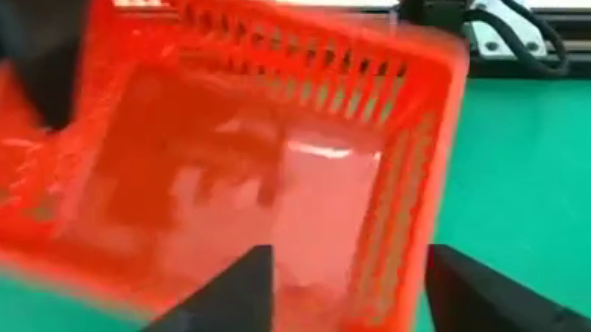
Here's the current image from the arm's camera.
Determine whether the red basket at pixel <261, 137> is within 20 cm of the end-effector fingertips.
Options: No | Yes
Yes
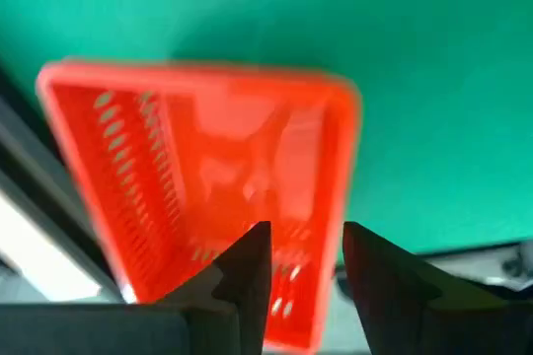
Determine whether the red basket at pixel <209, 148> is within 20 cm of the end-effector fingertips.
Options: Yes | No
Yes
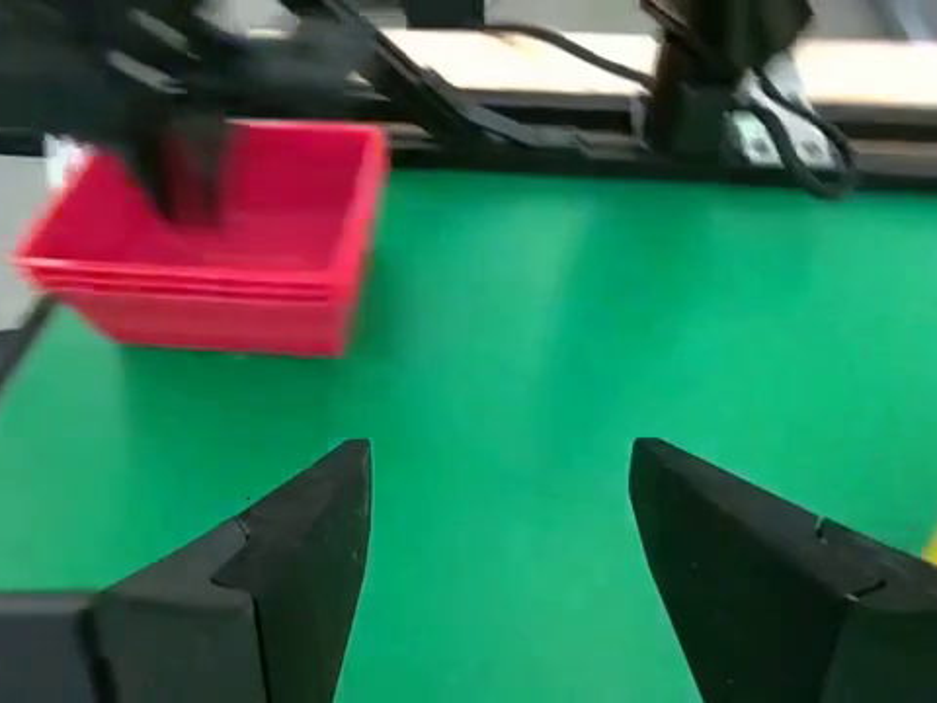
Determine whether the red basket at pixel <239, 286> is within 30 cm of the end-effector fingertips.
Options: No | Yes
Yes
